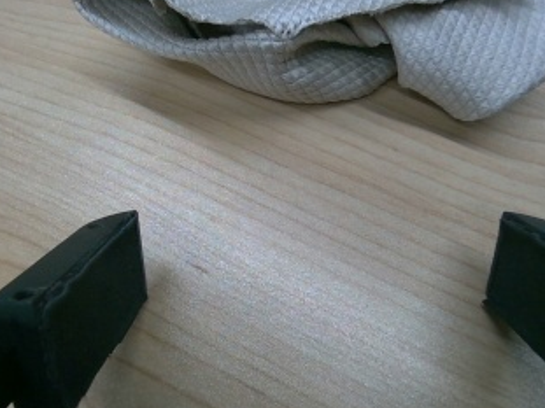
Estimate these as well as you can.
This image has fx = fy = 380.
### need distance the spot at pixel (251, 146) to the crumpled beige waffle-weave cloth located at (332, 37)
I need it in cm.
3.9

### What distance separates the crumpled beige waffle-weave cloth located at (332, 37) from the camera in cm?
10.8

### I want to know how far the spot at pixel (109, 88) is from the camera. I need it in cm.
13.1

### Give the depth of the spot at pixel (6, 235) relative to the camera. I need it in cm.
10.7

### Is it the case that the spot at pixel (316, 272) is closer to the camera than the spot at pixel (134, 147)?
yep

